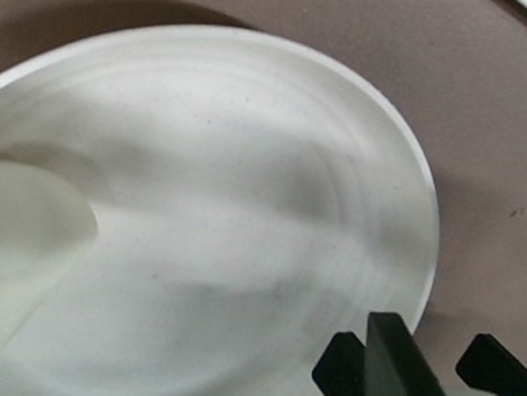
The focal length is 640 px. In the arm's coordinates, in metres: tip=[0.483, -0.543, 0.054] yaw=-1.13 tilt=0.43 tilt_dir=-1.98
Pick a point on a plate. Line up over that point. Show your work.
Plate: at (255, 183)
Spot straight below the gripper: (140, 236)
Error right in the picture: about 0.040 m
Error up in the picture: about 0.013 m
Picture right, in the arm's axes = (cos(yaw), sin(yaw)) = (cos(-1.13), sin(-1.13)) = (0.427, -0.904)
Picture up, in the arm's axes = (-sin(yaw), cos(yaw)) = (0.904, 0.427)
Move = error right * picture right + error up * picture up = 0.040 * (0.427, -0.904) + 0.013 * (0.904, 0.427) = (0.029, -0.031) m
Goal = tip + move = (0.483, -0.543) + (0.029, -0.031) = (0.512, -0.574) m
Distance to move = sqrt(0.029^2 + (-0.031)^2) = 0.042 m
Lined up before the move (within 0.02 m)? 0.042 >= 0.02, so no
